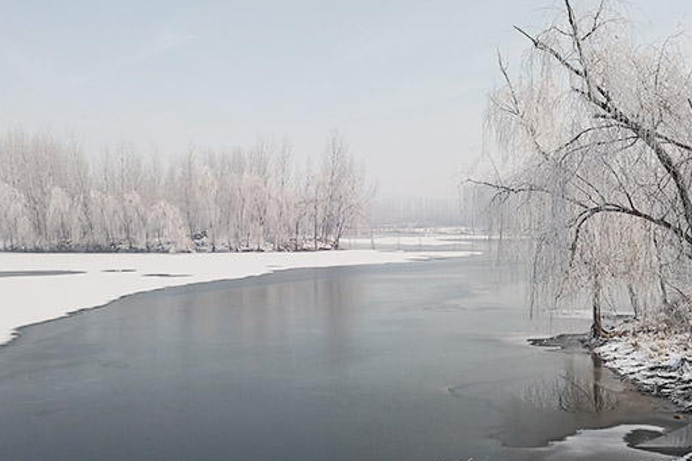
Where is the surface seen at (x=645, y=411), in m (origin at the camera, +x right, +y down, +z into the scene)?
(4.50, 2.71, 9.63)

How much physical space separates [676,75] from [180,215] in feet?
155

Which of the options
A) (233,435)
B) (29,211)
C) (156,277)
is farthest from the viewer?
(29,211)

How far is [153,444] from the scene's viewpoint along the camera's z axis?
8.06m

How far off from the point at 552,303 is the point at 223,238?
46.5m

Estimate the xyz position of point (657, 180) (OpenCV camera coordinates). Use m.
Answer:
(4.39, -0.72, 8.87)

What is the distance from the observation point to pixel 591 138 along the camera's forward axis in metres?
8.84

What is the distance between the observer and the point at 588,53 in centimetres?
885

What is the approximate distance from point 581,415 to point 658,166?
3.84 m

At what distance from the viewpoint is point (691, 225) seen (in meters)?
8.57

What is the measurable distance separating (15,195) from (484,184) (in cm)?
4997

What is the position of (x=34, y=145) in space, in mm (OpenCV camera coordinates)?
(-28088, -7702, 55615)

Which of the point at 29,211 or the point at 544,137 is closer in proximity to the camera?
the point at 544,137

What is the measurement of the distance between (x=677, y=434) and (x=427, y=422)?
10.6 ft

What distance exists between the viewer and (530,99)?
34.8ft

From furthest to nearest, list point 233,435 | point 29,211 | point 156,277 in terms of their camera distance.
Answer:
point 29,211, point 156,277, point 233,435

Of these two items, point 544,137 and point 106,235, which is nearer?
point 544,137

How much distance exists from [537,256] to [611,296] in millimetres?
3845

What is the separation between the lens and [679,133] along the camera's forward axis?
8428 millimetres

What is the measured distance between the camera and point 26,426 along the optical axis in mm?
8737

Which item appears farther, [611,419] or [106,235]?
[106,235]

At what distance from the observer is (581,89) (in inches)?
349

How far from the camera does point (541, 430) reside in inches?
344
